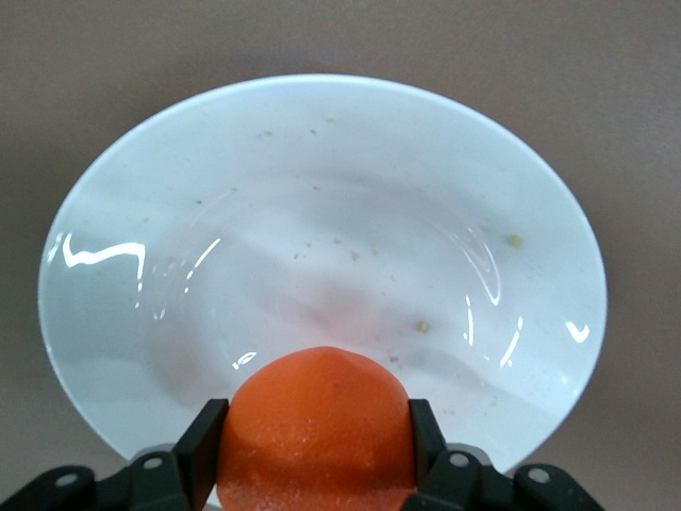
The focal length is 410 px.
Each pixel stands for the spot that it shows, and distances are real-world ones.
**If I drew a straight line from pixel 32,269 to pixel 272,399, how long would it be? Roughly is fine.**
Roughly 14 cm.

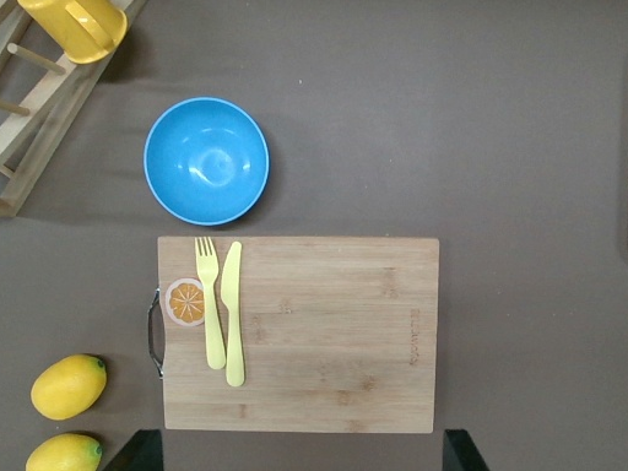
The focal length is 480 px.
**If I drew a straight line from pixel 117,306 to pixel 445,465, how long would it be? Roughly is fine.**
Roughly 53 cm.

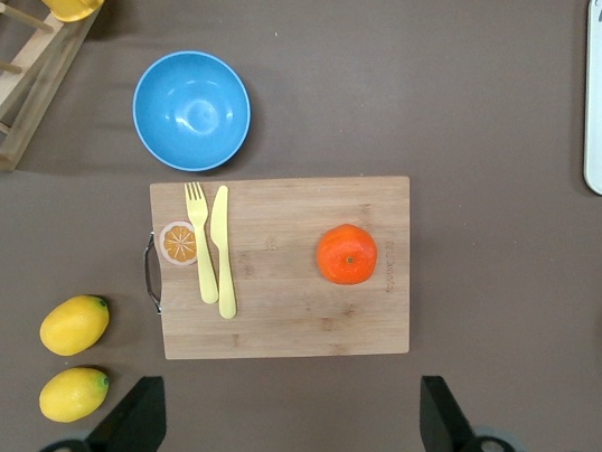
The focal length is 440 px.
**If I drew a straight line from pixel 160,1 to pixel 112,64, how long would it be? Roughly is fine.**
Roughly 10 cm.

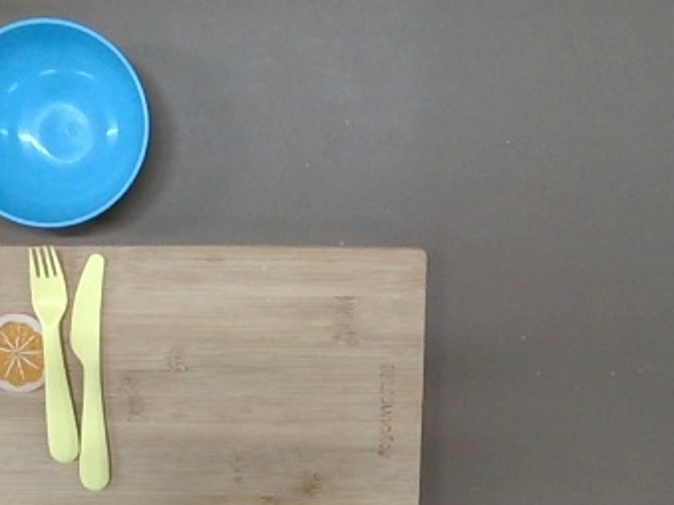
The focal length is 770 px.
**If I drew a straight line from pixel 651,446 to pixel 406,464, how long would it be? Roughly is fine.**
Roughly 19 cm.

